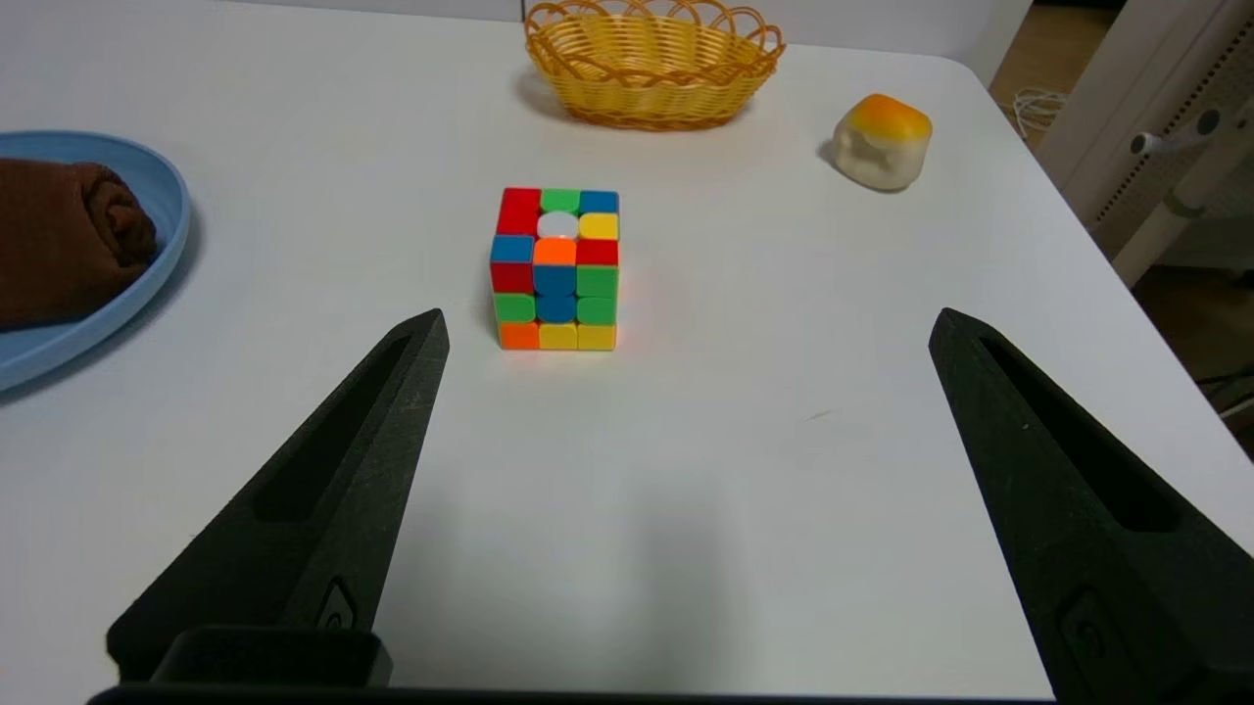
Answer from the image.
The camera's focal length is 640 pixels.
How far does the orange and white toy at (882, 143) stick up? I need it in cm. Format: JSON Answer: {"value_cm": 4.8}
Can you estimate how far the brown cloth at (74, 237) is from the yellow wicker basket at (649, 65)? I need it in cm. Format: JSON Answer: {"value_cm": 37.4}
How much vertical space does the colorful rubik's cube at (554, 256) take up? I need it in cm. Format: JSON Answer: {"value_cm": 5.7}
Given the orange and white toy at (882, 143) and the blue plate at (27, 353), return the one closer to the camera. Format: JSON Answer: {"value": "blue plate"}
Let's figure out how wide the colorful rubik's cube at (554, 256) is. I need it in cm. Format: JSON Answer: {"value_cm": 5.5}
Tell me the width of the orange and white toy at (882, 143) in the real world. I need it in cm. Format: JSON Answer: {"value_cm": 5.9}
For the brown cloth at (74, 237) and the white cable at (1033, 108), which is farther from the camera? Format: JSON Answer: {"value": "white cable"}
